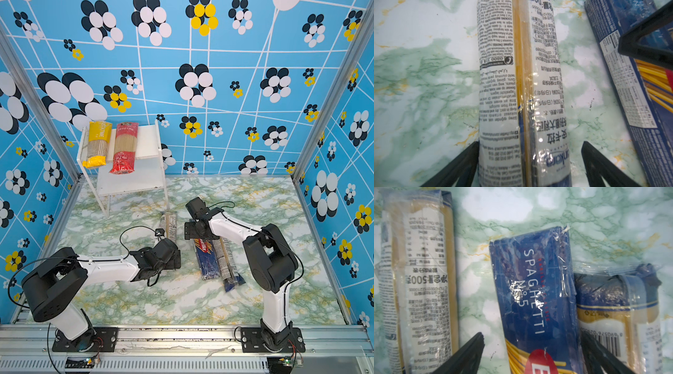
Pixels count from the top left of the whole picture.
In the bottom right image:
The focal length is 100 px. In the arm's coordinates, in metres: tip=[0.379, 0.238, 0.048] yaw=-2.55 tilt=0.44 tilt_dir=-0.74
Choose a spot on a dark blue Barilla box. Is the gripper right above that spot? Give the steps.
Dark blue Barilla box: pixel (532, 284)
Where the gripper would land: (529, 337)
Gap right in the image ≈ 0.003 m
Gap up in the image ≈ 0.045 m
Image right, in the arm's axes = (cos(yaw), sin(yaw)) = (cos(-2.55), sin(-2.55)) = (-0.830, -0.558)
Image up, in the arm's axes = (-sin(yaw), cos(yaw)) = (0.558, -0.830)
Move = gap right × image right + gap up × image up = 0.003 × (-0.830, -0.558) + 0.045 × (0.558, -0.830) = (0.023, -0.039) m
Goal = tip + move = (0.379, 0.238) + (0.023, -0.039) = (0.402, 0.199) m
Length of the move = √(0.023² + (-0.039)²) = 0.045 m
Lined up (within 0.02 m)? 0.045 ≥ 0.02, so no
